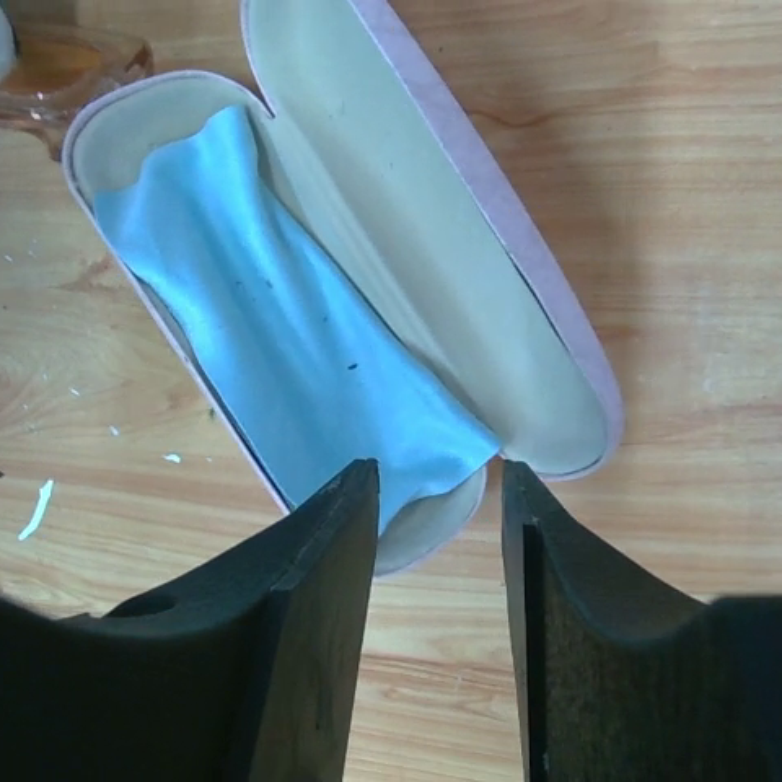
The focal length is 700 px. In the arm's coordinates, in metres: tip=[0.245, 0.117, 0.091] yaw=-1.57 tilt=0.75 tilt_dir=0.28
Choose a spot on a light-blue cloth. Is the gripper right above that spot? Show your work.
Light-blue cloth: pixel (331, 395)
Going straight down, the gripper lands at: (496, 423)
Gap right in the image ≈ -0.050 m
Gap up in the image ≈ 0.007 m
Image right, in the arm's axes = (cos(yaw), sin(yaw)) = (cos(-1.57), sin(-1.57)) = (0.001, -1.000)
Image up, in the arm's axes = (-sin(yaw), cos(yaw)) = (1.000, 0.001)
Move = gap right * image right + gap up * image up = -0.050 * (0.001, -1.000) + 0.007 * (1.000, 0.001) = (0.007, 0.050) m
New position = tip + move = (0.245, 0.117) + (0.007, 0.050) = (0.252, 0.167) m
Length of the move = sqrt(0.007^2 + 0.050^2) = 0.050 m
Lined up (within 0.02 m)? 0.050 >= 0.02, so no
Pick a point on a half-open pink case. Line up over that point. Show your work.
Half-open pink case: pixel (484, 341)
Going straight down, the gripper lands at: (496, 423)
Gap right in the image ≈ -0.003 m
Gap up in the image ≈ 0.025 m
Image right, in the arm's axes = (cos(yaw), sin(yaw)) = (cos(-1.57), sin(-1.57)) = (0.001, -1.000)
Image up, in the arm's axes = (-sin(yaw), cos(yaw)) = (1.000, 0.001)
Move = gap right * image right + gap up * image up = -0.003 * (0.001, -1.000) + 0.025 * (1.000, 0.001) = (0.025, 0.003) m
New position = tip + move = (0.245, 0.117) + (0.025, 0.003) = (0.270, 0.120) m
Length of the move = sqrt(0.025^2 + 0.003^2) = 0.025 m
Lined up to begin with (within 0.02 m)? 0.025 >= 0.02, so no
